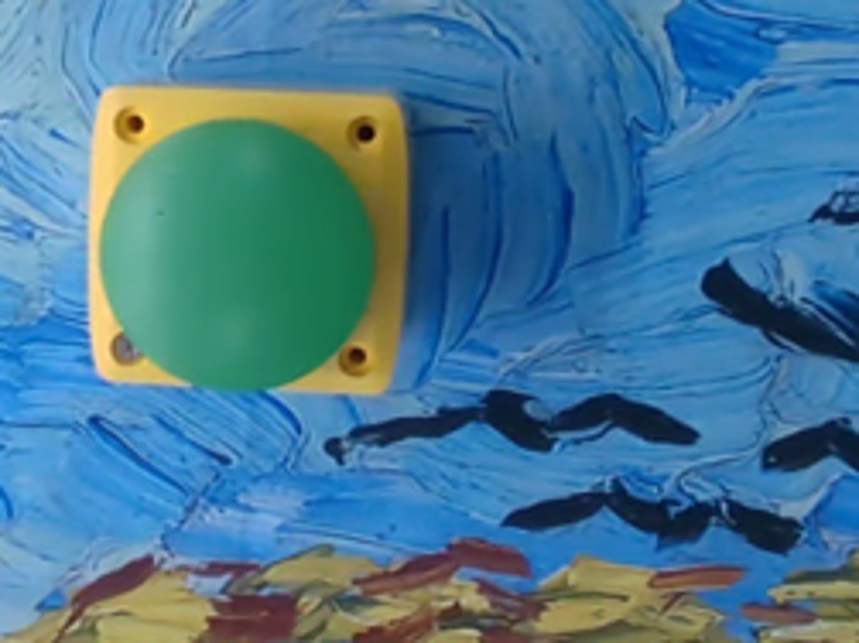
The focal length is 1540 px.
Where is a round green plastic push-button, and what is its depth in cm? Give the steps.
Position in the image: (234, 224)
Edges: (100, 254), (371, 254)
Size in the image = 371 − 100 = 271 px
True size ≈ 5.8 cm
Distance from the camera = focal length × true size ÷ size in the image = 1540 × 5.8 ÷ 271 = 33.0 cm
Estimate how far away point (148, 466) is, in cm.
42.8
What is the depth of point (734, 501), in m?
0.422
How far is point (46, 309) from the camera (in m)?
0.424
